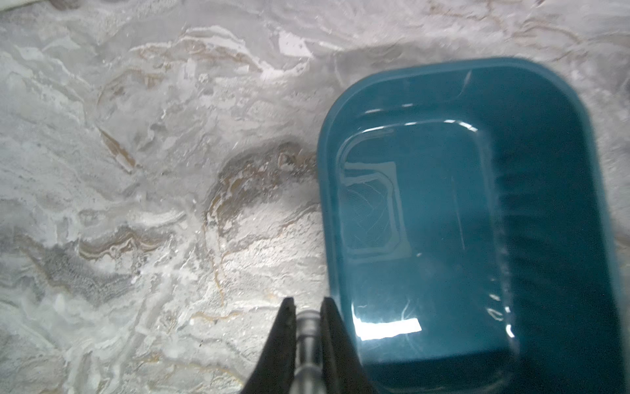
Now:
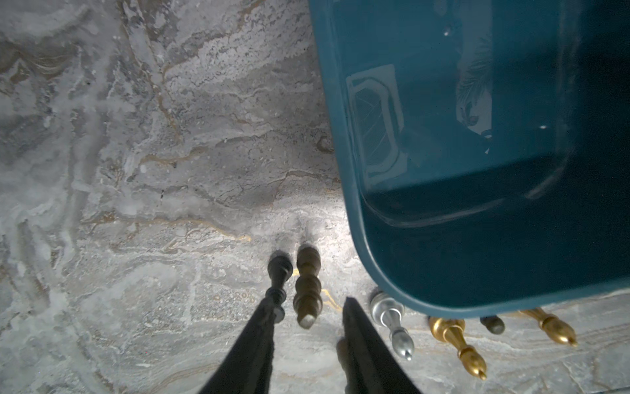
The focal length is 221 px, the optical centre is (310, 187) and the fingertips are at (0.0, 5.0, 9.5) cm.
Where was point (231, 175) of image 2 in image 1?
[256, 335]
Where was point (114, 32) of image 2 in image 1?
[197, 229]
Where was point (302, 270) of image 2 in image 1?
out of view
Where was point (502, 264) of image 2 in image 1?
out of view
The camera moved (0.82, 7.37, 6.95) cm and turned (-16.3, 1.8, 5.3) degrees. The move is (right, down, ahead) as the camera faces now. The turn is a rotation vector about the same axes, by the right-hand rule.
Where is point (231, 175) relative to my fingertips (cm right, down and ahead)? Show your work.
Match in image 1: (256, 335)
Lens distortion: small, but non-square pixels can throw off triangulation
Depth ≈ 14.8 cm
Right of the camera = (x − centre x) × depth / focal length = (231 − 310) × 14.8 / 221 = -5.3 cm
Down from the camera = (y − centre y) × depth / focal length = (175 − 187) × 14.8 / 221 = -0.8 cm
Offset = (right, down, depth) − fingertips = (-5.3, -0.8, 14.8) − (0.0, 5.0, 9.5) = (-5.3, -5.8, 5.3) cm
Between the fingers? no
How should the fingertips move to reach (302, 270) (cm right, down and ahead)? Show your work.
Match in image 1: out of view, so can't triangulate
Depth ≈ 14.5 cm
Right of the camera ≈ -0.6 cm
Down from the camera ≈ 5.2 cm
Offset = (right, down, depth) − fingertips = (-0.6, 5.2, 14.5) − (0.0, 5.0, 9.5) = (-0.6, 0.2, 5.0) cm
Between the fingers? no
